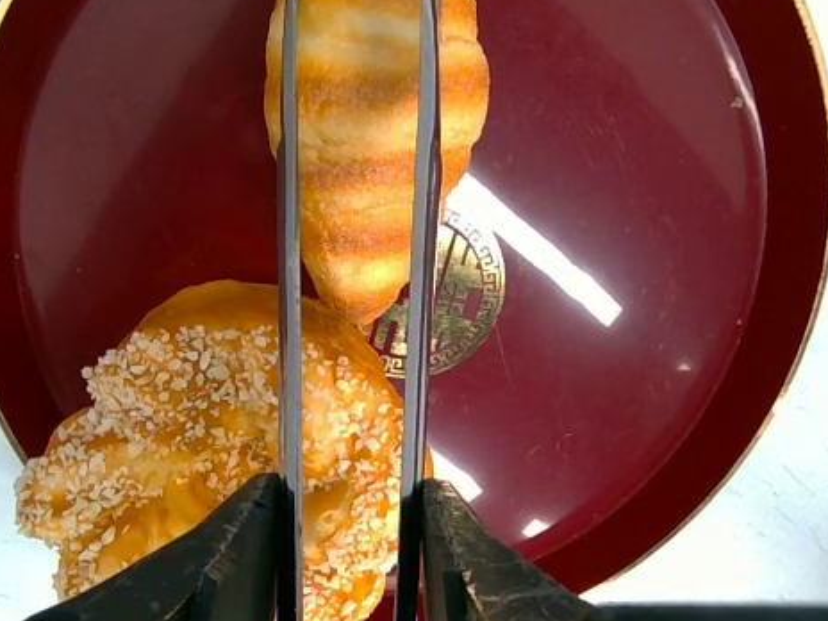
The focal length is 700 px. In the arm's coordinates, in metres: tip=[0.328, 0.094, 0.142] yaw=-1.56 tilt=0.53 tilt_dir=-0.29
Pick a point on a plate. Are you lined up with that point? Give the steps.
Plate: at (634, 240)
Going straight down, the gripper lands at: (332, 422)
Offset right in the picture ≈ 0.122 m
Offset up in the picture ≈ 0.035 m
Picture right, in the arm's axes = (cos(yaw), sin(yaw)) = (cos(-1.56), sin(-1.56)) = (0.011, -1.000)
Picture up, in the arm's axes = (-sin(yaw), cos(yaw)) = (1.000, 0.011)
Move = offset right · picture right + offset up · picture up = 0.122 · (0.011, -1.000) + 0.035 · (1.000, 0.011) = (0.036, -0.122) m
Goal = tip + move = (0.328, 0.094) + (0.036, -0.122) = (0.364, -0.028) m
Distance to move = √(0.036² + (-0.122)²) = 0.127 m
Lined up (within 0.02 m)? 0.127 ≥ 0.02, so no
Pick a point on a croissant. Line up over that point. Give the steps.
Croissant: at (357, 59)
Going straight down, the gripper lands at: (332, 422)
Offset right in the picture ≈ 0.011 m
Offset up in the picture ≈ 0.089 m
Picture right, in the arm's axes = (cos(yaw), sin(yaw)) = (cos(-1.56), sin(-1.56)) = (0.011, -1.000)
Picture up, in the arm's axes = (-sin(yaw), cos(yaw)) = (1.000, 0.011)
Move = offset right · picture right + offset up · picture up = 0.011 · (0.011, -1.000) + 0.089 · (1.000, 0.011) = (0.089, -0.010) m
Goal = tip + move = (0.328, 0.094) + (0.089, -0.010) = (0.417, 0.084) m
Distance to move = √(0.089² + (-0.010)²) = 0.090 m
Lined up to begin with (within 0.02 m)? 0.090 ≥ 0.02, so no
